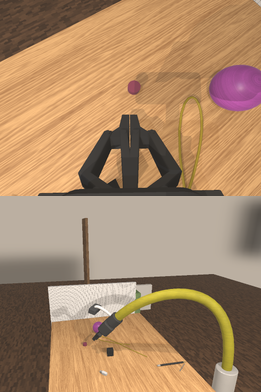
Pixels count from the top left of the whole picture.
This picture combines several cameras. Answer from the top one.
How far is it from the surface at (185, 67) over to the cap near (134, 87), in millimetres? -> 104 millimeters
Which object lies further away from the lens, the ball near (236, 88) or the surface at (125, 49)? -> the surface at (125, 49)
Where along the depth axis is the cap near (134, 87), counting from the camera, in millimetres? -> 200 millimeters
